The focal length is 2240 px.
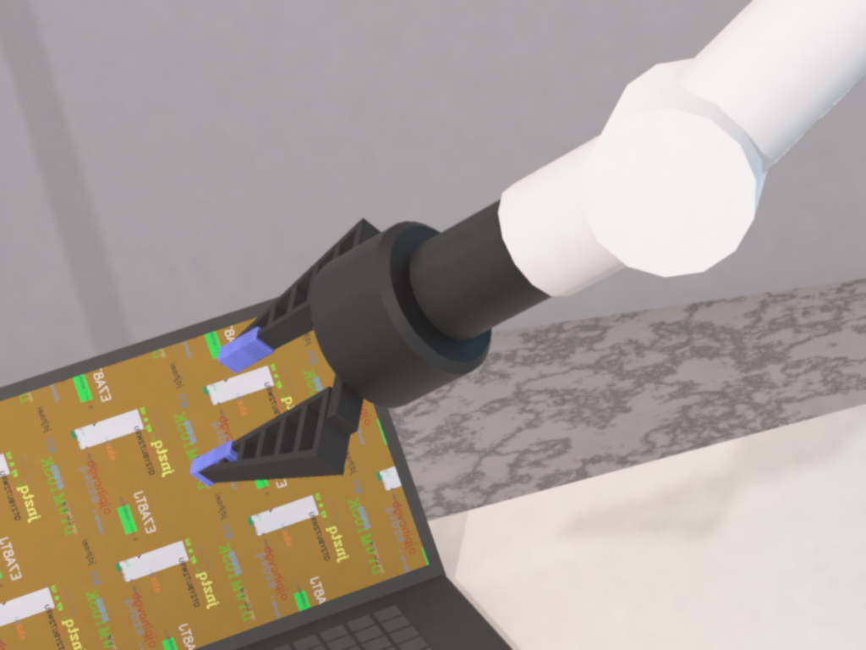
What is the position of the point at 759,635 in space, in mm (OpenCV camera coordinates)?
(198, 188, 1356)

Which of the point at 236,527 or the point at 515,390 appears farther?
the point at 515,390

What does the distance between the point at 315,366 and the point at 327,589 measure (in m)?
0.15

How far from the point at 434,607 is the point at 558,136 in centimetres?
265.6

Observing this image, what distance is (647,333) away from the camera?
4027 millimetres

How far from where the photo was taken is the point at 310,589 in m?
1.50

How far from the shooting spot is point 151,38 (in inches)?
164.38

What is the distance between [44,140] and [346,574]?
2932 millimetres

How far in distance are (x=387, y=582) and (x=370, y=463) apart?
8.1cm

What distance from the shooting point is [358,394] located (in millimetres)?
918

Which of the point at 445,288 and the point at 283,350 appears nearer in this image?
the point at 445,288

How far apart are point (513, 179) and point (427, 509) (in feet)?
2.73

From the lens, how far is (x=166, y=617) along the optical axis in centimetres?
147.6

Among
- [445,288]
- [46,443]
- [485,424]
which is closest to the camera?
[445,288]

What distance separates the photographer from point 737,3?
390.0 centimetres

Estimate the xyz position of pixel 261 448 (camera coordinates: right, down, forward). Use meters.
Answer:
(-0.072, 0.052, 0.938)

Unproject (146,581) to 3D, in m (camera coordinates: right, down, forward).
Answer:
(-0.189, 0.169, 1.476)

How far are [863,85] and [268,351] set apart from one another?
119.85 inches

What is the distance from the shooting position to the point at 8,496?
4.811ft

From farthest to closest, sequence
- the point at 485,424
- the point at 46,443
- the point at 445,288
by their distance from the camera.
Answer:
1. the point at 485,424
2. the point at 46,443
3. the point at 445,288

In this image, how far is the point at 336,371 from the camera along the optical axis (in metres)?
0.91

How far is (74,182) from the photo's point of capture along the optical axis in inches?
170.14
